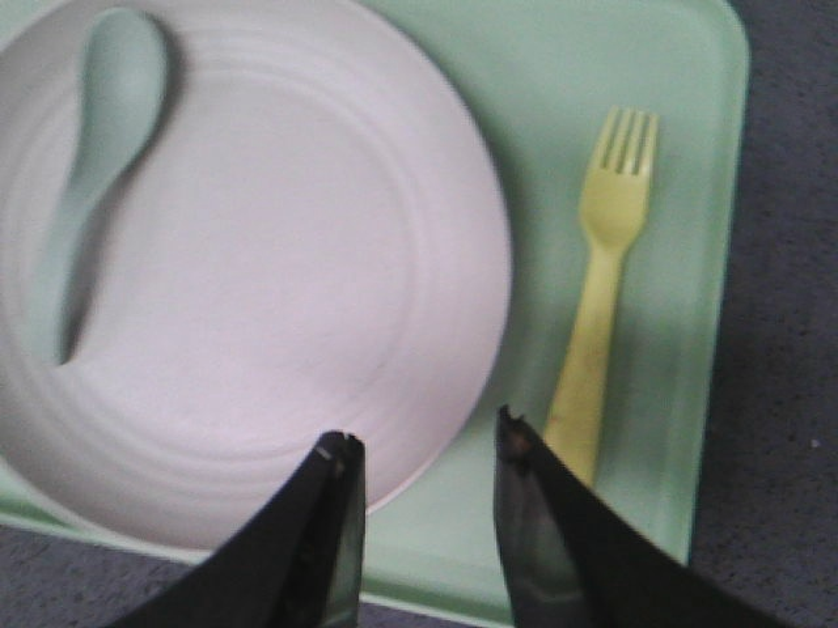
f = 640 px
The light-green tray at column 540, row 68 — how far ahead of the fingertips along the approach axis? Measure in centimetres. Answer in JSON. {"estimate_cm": 18.6}
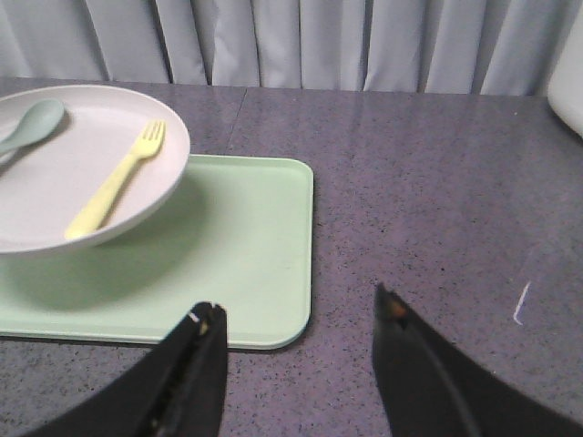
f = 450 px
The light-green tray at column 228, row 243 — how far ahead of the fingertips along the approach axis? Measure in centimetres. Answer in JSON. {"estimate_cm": 29.1}
